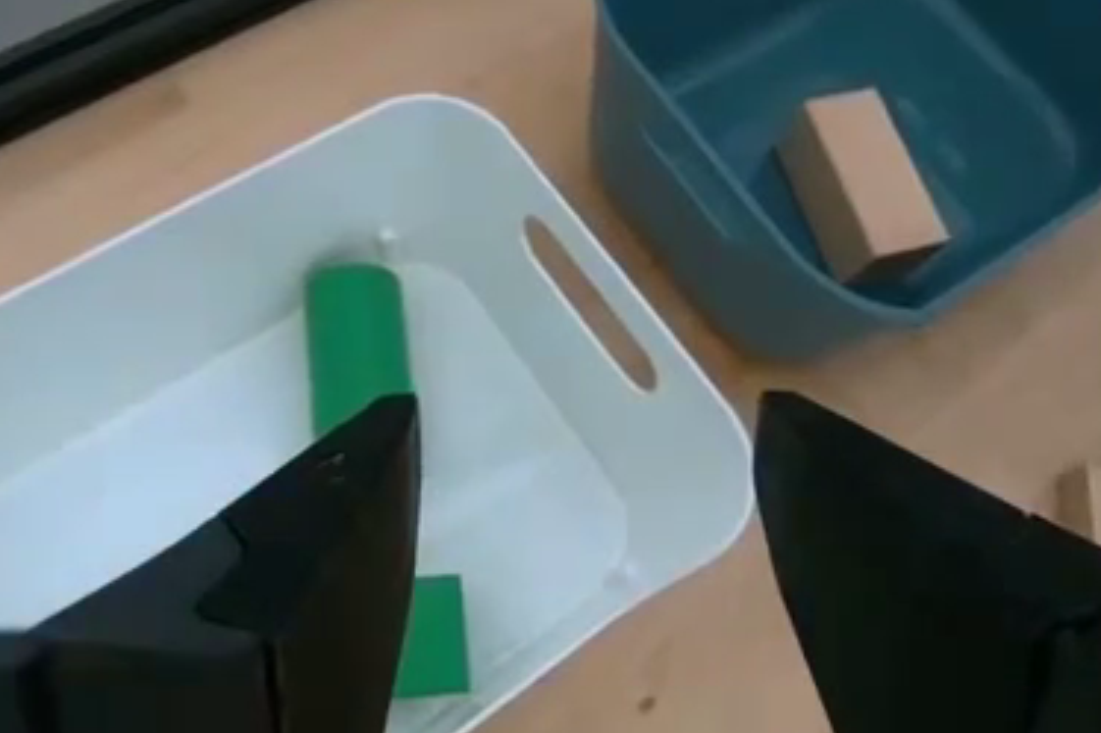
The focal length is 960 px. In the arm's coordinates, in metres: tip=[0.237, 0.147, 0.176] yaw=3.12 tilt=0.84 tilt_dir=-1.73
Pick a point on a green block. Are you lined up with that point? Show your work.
Green block: at (437, 669)
Going straight down, the gripper lands at: (446, 636)
Offset right in the image ≈ -0.002 m
Offset up in the image ≈ -0.007 m
Image right, in the arm's axes = (cos(yaw), sin(yaw)) = (cos(3.12), sin(3.12)) = (-1.000, 0.022)
Image up, in the arm's axes = (-sin(yaw), cos(yaw)) = (-0.022, -1.000)
Move = offset right · image right + offset up · image up = -0.002 · (-1.000, 0.022) + (-0.007) · (-0.022, -1.000) = (0.002, 0.007) m
Goal = tip + move = (0.237, 0.147) + (0.002, 0.007) = (0.239, 0.154) m
Distance to move = √(0.002² + 0.007²) = 0.007 m
Lined up (within 0.02 m)? 0.007 < 0.02, so yes
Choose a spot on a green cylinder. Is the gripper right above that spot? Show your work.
Green cylinder: at (351, 292)
Going straight down, the gripper lands at: (446, 636)
Offset right in the image ≈ -0.031 m
Offset up in the image ≈ 0.099 m
Image right, in the arm's axes = (cos(yaw), sin(yaw)) = (cos(3.12), sin(3.12)) = (-1.000, 0.022)
Image up, in the arm's axes = (-sin(yaw), cos(yaw)) = (-0.022, -1.000)
Move = offset right · image right + offset up · image up = -0.031 · (-1.000, 0.022) + 0.099 · (-0.022, -1.000) = (0.029, -0.100) m
Goal = tip + move = (0.237, 0.147) + (0.029, -0.100) = (0.266, 0.047) m
Distance to move = √(0.029² + (-0.100)²) = 0.104 m
Lined up (within 0.02 m)? 0.104 ≥ 0.02, so no
